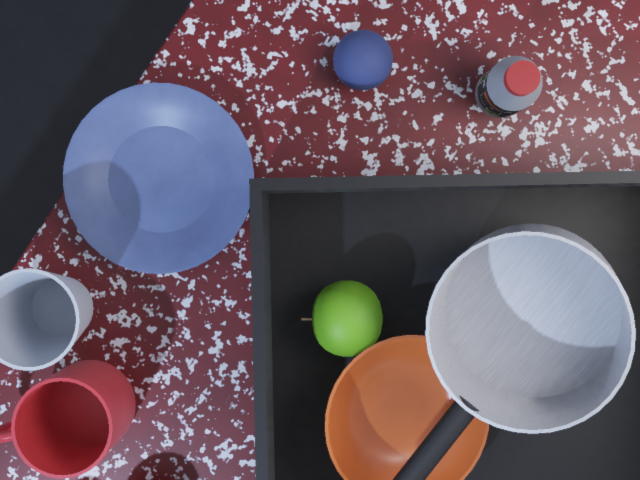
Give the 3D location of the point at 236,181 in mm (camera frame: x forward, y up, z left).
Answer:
(943, 57, 81)

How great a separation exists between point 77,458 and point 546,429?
434 millimetres

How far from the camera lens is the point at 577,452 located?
961 millimetres

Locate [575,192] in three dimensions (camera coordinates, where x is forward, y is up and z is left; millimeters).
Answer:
(954, 47, -252)

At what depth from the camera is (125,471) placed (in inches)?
37.97

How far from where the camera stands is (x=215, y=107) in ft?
3.067

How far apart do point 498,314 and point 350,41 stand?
0.289 m

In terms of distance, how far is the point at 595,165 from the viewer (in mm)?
957

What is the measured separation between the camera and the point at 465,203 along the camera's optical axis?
0.955 m

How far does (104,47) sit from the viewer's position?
1793mm

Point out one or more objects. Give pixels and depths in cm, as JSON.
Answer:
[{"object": "mug", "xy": [71, 419], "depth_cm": 95.9}, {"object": "cup", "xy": [40, 317], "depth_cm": 95.7}]

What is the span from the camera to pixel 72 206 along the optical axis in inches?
36.91

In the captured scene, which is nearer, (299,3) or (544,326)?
(544,326)

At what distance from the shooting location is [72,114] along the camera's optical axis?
1.796 m

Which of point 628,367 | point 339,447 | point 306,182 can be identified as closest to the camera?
point 628,367

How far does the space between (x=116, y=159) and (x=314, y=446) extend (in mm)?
344

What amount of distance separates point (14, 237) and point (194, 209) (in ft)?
3.143

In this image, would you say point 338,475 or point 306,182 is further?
point 338,475
